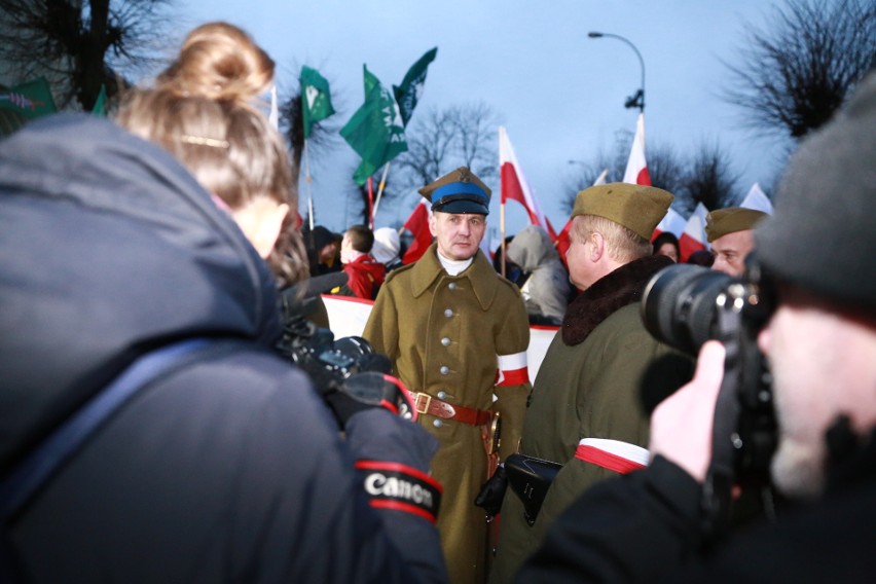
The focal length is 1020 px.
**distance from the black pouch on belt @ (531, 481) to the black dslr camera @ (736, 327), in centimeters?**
85.6 centimeters.

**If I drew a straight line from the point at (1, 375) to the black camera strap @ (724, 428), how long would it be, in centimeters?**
57.2 centimeters.

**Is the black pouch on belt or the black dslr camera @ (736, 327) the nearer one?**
The black dslr camera.

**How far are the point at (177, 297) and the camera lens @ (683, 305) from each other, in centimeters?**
46.9 centimeters.

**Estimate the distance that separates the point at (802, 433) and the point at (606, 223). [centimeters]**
113.0 centimeters.

